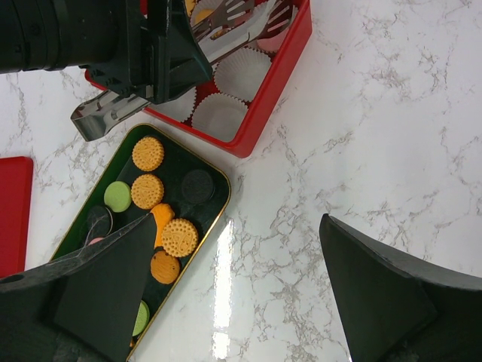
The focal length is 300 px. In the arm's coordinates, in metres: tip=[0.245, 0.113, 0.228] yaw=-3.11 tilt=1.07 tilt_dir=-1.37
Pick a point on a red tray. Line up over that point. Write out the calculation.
Red tray: at (260, 108)
Going straight down, the gripper lands at: (292, 228)
Error right in the picture ~ -0.025 m
Error up in the picture ~ 0.135 m
Picture right, in the arm's axes = (cos(yaw), sin(yaw)) = (cos(-3.11), sin(-3.11)) = (-1.000, -0.032)
Picture up, in the arm's axes = (-sin(yaw), cos(yaw)) = (0.032, -1.000)
Move = error right * picture right + error up * picture up = -0.025 * (-1.000, -0.032) + 0.135 * (0.032, -1.000) = (0.029, -0.134) m
New position = tip + move = (0.245, 0.113) + (0.029, -0.134) = (0.274, -0.021) m
Length of the move = sqrt(0.029**2 + (-0.134)**2) = 0.137 m
Lined up already (within 0.02 m)? 0.137 >= 0.02, so no
